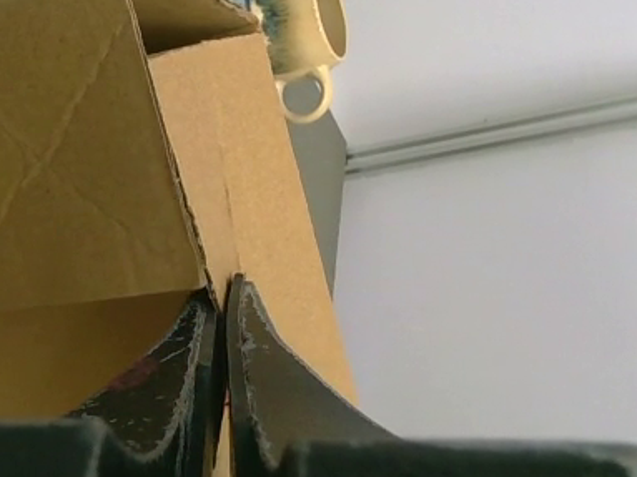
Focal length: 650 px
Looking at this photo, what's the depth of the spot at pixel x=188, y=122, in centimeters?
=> 12.7 centimeters
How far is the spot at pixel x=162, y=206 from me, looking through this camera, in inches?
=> 4.5 inches
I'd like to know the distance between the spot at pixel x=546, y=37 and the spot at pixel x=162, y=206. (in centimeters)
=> 69.8 centimeters
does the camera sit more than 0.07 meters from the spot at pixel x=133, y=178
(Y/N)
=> Y
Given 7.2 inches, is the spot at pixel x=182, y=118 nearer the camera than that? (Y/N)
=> Y
